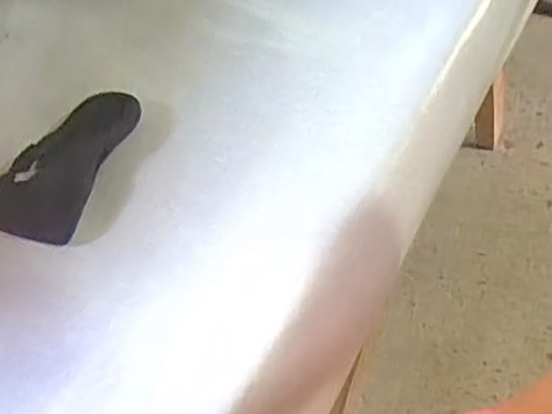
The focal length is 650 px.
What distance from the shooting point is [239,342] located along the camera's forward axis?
12.42 inches

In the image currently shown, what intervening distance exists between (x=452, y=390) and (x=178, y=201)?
0.903 meters

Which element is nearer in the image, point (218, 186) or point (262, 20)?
point (218, 186)

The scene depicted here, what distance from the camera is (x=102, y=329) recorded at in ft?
1.092

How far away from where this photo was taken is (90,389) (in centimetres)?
31.0

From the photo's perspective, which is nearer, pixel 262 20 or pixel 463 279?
pixel 262 20

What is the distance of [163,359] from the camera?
0.317m

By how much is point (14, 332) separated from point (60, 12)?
12.59 inches

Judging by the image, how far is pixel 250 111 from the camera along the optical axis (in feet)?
1.428

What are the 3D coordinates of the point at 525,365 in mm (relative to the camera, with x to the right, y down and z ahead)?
(445, 283, 1159)

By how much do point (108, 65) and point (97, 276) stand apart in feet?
0.635

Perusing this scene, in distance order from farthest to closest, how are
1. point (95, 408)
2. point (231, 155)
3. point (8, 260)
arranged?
point (231, 155)
point (8, 260)
point (95, 408)

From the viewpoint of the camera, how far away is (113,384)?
310mm

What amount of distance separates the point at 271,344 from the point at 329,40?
259mm

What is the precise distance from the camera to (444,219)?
1.365m

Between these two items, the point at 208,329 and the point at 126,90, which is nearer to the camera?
the point at 208,329

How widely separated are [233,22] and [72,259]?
0.786ft

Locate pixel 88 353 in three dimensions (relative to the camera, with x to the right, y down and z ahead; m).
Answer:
(-0.093, 0.073, 0.324)

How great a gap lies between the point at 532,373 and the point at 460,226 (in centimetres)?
32.9

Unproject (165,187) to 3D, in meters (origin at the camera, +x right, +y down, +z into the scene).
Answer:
(-0.068, -0.012, 0.397)

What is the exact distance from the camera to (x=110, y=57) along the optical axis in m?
0.490

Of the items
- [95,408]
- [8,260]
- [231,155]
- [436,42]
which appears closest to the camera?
[95,408]

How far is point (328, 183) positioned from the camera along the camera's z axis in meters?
0.383
